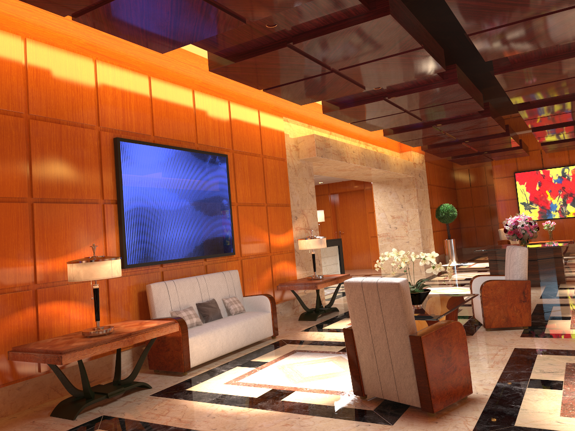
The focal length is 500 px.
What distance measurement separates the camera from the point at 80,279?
423cm

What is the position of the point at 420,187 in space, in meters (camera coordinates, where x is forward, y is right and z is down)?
(14.83, 3.98, -0.25)

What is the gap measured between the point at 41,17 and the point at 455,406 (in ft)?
16.8

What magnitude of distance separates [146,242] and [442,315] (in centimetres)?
330

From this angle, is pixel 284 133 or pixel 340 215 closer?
pixel 284 133

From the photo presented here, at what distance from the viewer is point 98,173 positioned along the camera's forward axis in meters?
5.32

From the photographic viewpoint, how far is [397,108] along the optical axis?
27.0 feet

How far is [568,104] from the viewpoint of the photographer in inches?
356

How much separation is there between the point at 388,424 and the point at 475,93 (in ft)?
21.1

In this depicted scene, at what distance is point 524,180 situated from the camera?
17.1 m

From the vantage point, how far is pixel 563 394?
3.66 m

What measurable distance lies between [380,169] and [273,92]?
5881mm

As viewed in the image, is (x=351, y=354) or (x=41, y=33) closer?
(x=351, y=354)

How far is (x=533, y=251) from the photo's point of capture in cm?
926

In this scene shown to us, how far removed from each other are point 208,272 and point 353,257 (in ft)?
36.2

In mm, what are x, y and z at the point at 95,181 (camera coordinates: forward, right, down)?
(5272, -2032, -149)

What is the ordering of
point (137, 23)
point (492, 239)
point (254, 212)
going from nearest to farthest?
point (137, 23)
point (254, 212)
point (492, 239)

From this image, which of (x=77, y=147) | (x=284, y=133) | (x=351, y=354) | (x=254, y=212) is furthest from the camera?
(x=284, y=133)

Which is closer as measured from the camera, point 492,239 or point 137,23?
point 137,23

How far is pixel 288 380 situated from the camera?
15.2 feet

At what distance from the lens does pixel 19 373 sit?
14.3 feet

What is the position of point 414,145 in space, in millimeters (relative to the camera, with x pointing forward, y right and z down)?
(12230, 3112, -1229)

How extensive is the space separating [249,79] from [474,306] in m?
4.06
